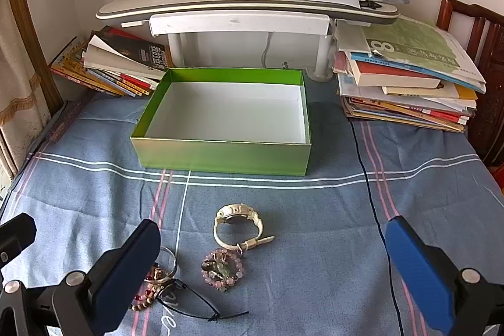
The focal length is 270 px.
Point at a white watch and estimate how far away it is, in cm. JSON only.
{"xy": [232, 211], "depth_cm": 33.7}
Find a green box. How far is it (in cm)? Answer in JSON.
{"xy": [215, 120], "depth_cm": 51.2}
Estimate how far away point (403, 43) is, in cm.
43.3
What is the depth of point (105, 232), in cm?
33.2
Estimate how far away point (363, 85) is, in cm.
43.8
